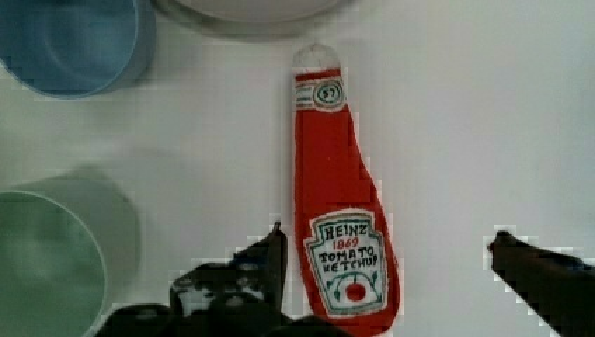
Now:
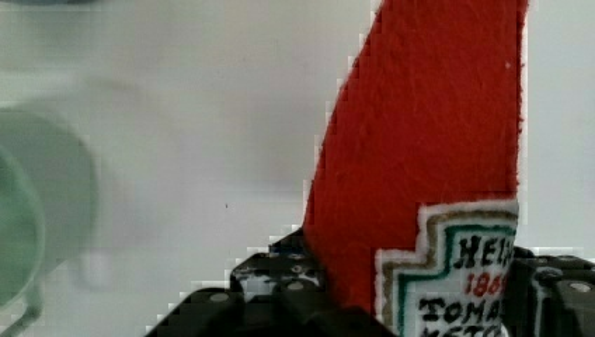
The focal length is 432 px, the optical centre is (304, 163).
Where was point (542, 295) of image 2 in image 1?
on the gripper
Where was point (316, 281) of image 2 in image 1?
on the gripper
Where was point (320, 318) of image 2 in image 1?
on the gripper
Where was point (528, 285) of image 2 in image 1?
on the gripper
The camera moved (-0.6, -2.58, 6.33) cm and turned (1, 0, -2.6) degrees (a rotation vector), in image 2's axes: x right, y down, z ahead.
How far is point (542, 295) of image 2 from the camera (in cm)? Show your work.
Match in image 1: it moves with the camera, so can't triangulate
Depth by eye ≈ 11.4 cm
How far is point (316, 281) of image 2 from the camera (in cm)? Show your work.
Match in image 1: it moves with the camera, so can't triangulate
Depth by eye ≈ 11.2 cm
